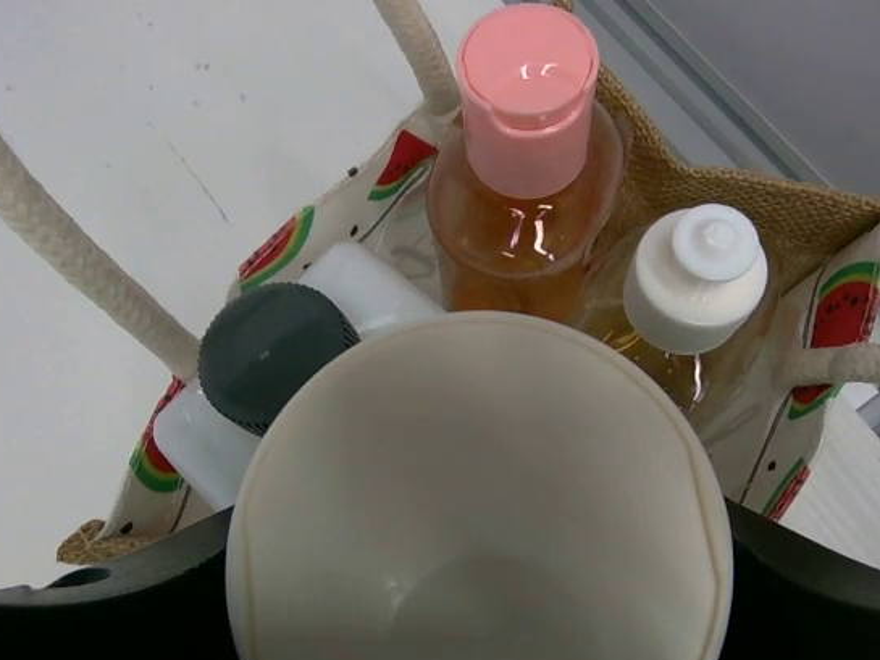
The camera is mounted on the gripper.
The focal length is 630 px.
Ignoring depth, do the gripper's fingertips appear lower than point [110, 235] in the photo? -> Yes
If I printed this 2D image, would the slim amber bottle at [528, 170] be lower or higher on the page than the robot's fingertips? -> Higher
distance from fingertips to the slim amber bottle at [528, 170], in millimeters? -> 68 millimetres
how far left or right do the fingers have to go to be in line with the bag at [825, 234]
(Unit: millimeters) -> Right: 92 millimetres
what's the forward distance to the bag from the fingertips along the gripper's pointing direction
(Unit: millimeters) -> 64 millimetres
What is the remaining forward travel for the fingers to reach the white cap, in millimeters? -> 28 millimetres
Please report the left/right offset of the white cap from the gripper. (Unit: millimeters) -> Right: 45 millimetres
